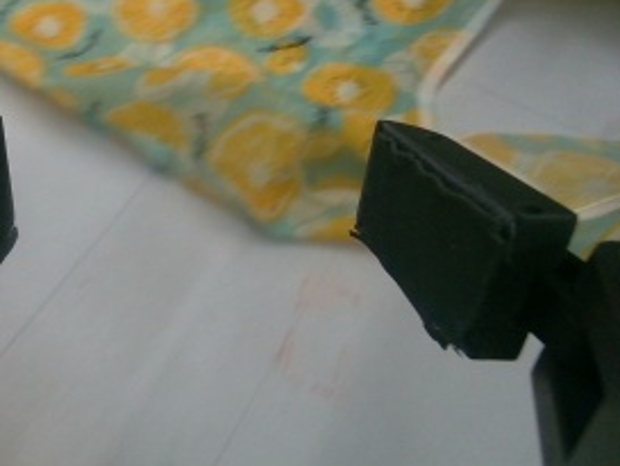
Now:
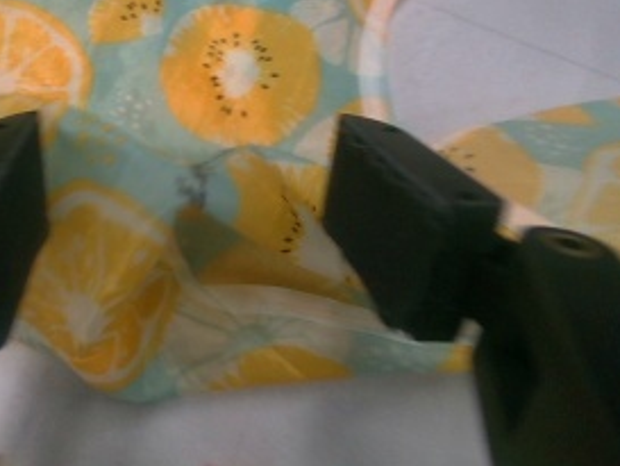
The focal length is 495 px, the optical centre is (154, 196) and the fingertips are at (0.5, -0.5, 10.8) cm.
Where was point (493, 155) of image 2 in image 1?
[490, 143]
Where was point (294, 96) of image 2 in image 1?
[378, 102]
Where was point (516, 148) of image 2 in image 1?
[503, 142]
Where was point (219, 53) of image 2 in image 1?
[336, 82]
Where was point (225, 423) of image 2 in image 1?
[317, 259]
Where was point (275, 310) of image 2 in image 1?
[349, 202]
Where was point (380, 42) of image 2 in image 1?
[433, 87]
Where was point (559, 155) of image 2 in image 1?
[527, 148]
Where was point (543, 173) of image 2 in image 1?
[516, 153]
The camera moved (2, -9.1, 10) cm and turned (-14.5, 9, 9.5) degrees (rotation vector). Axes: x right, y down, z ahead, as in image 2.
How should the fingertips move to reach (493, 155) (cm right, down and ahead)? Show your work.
Same point in image 1: (490, 143)
Lens distortion: small
Without the rotation = (490, 143) rotated by (14.5, -9, -9.5) degrees = (383, -28)
Shift in y = -28 − 155 = -183 px
Pixels from centre = -28 − 196 = -224 px
Depth = (focal length × move down − pixels from centre × move ahead) ÷ shift = (495 × (-9.1) − (-224) × 10) ÷ (-183) = (-4504.5 − (-2240)) ÷ (-183) = -2264.5 ÷ (-183) = 12.4 cm
Right of the camera = (x − centre x) × depth ÷ focal length = (493 − 154) × 12.4 ÷ 495 = 8.5 cm
Down from the camera = (y − centre y) × depth ÷ focal length = (155 − 196) × 12.4 ÷ 495 = -1.0 cm
From the fingertips = (right, down, depth) − fingertips = (8.5, -1.0, 12.4) − (0.5, -0.5, 10.8) = (8.0, -0.5, 1.6) cm
Between the fingers? no
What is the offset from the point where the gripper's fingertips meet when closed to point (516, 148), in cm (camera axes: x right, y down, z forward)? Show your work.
Same point in image 1: (503, 142)
Lens distortion: small
Without the rotation = (503, 142) rotated by (14.5, -9, -9.5) degrees = (395, -31)
Shift in y = -31 − 148 = -179 px
Pixels from centre = -31 − 196 = -227 px
Depth = (focal length × move down − pixels from centre × move ahead) ÷ shift = (495 × (-9.1) − (-227) × 10) ÷ (-179) = (-4504.5 − (-2270)) ÷ (-179) = -2234.5 ÷ (-179) = 12.5 cm
Right of the camera ≈ 9.3 cm
Down from the camera ≈ -1.2 cm
From the fingertips = (right, down, depth) − fingertips = (9.3, -1.2, 12.5) − (0.5, -0.5, 10.8) = (8.8, -0.7, 1.7) cm
Between the fingers? no
